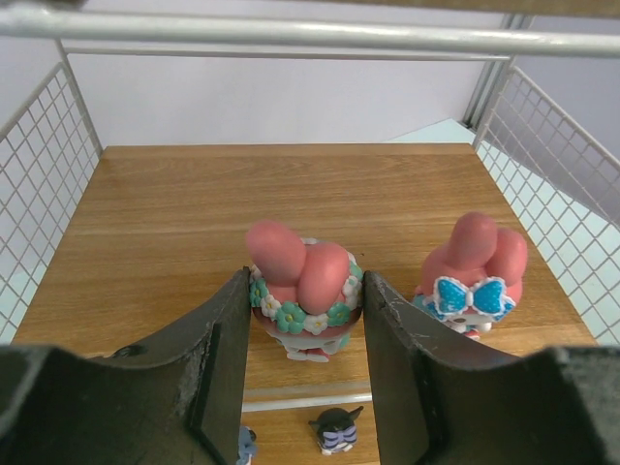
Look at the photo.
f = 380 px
Seen from the camera, point <604, 267> lies at a depth of 22.3 inches.
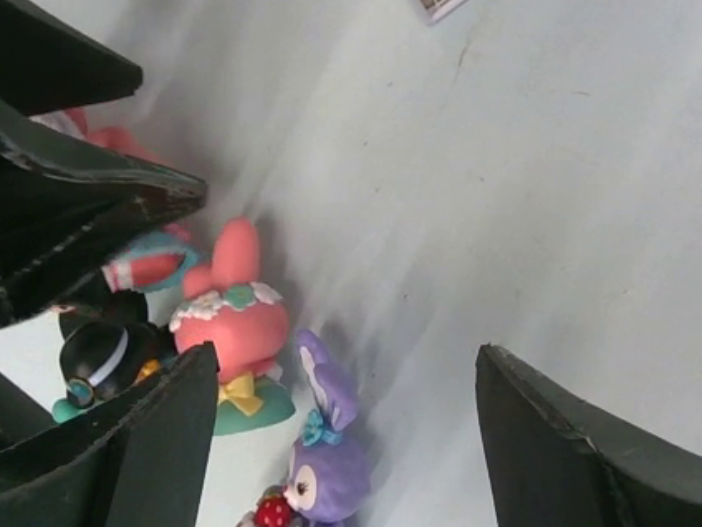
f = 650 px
Seen from the camera, point <199, 348> lies at a depth of 5.4 inches.
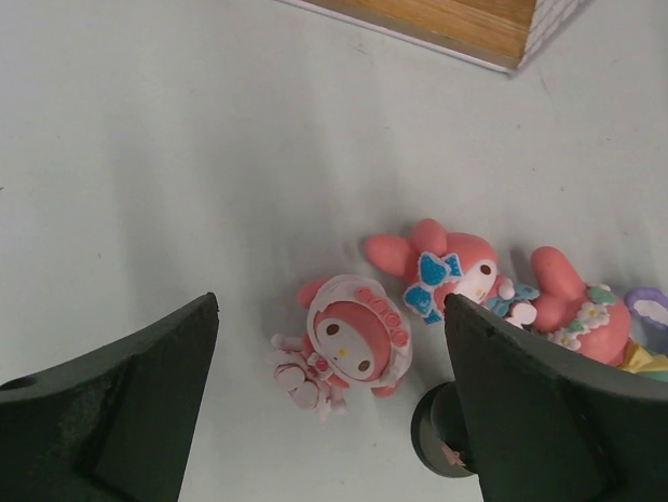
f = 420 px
Seen from the camera, point <302, 436> lies at a depth of 7.9 inches.
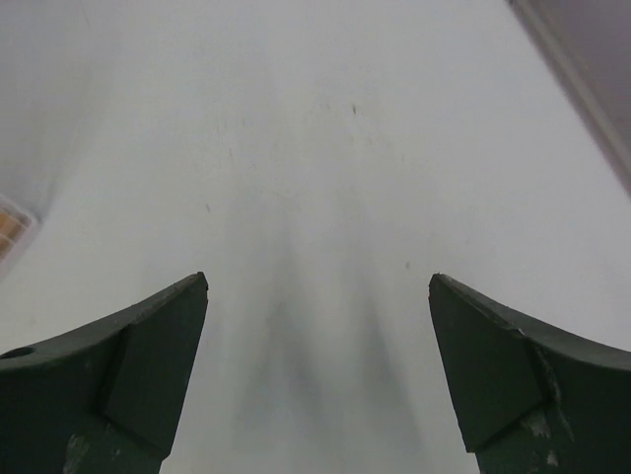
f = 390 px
Seen from the camera, point <381, 43> lies at a depth of 14.3 inches.
